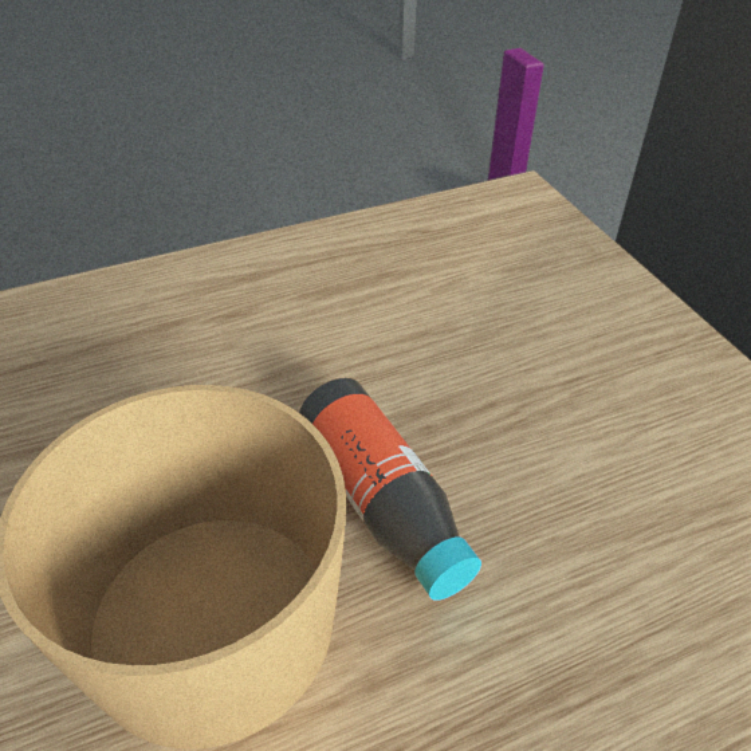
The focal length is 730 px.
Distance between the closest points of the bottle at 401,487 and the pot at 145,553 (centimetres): 2.4
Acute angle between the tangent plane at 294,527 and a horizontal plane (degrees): 84
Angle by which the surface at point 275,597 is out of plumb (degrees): 90
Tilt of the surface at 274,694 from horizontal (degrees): 84
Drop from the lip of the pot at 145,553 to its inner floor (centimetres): 9.3
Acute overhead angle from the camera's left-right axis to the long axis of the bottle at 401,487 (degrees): 60
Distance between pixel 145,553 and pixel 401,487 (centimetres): 13.9
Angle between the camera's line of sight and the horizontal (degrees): 45
